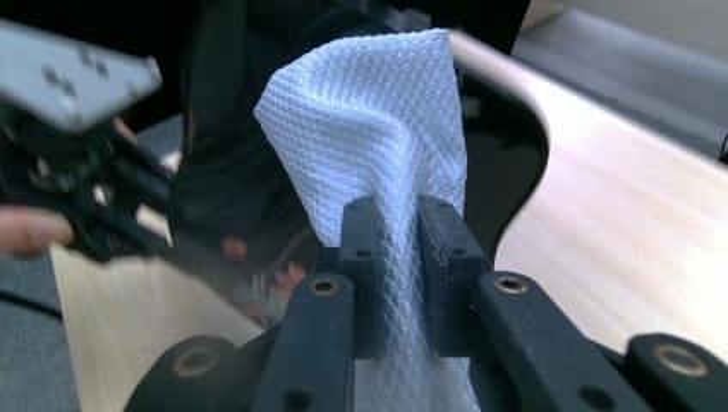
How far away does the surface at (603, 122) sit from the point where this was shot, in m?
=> It's about 0.437 m away.
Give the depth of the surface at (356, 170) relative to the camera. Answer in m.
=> The camera is 0.107 m from the surface at (356, 170).
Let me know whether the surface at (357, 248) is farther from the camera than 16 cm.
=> no
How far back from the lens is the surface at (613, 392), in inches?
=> Roughly 1.8 in.
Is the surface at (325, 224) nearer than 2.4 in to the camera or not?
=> no
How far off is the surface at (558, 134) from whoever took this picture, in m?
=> It's roughly 0.429 m from the lens.
